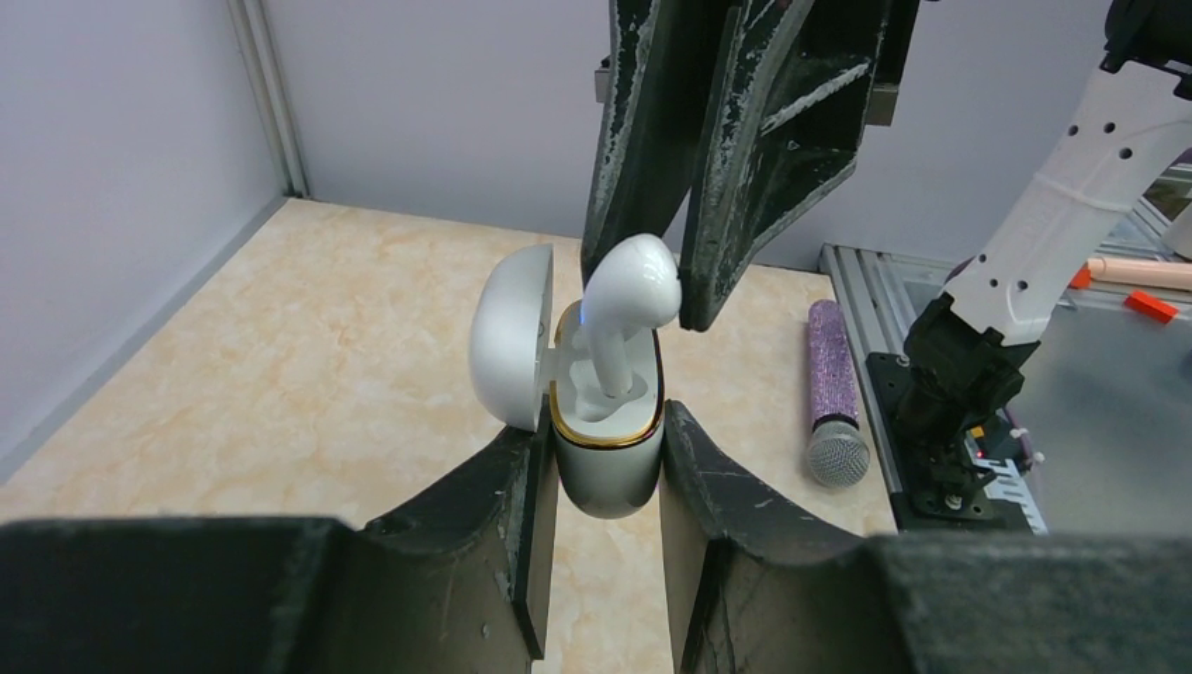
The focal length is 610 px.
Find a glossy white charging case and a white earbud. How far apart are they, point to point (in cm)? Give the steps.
Glossy white charging case: at (610, 438), depth ≈ 11.2 cm
White earbud: at (631, 294), depth ≈ 9.3 cm
Offset in the image plane ≈ 2.6 cm
Depth offset = 11.2 - 9.3 = 1.9 cm
Total distance = sqrt(offset in the image plane^2 + depth offset^2) = sqrt(2.6^2 + 1.9^2) = 3.2 cm
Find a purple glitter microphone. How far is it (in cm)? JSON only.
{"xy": [838, 455], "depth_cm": 51.0}
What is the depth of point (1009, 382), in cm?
48.3
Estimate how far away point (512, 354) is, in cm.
10.8
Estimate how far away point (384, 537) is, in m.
0.066
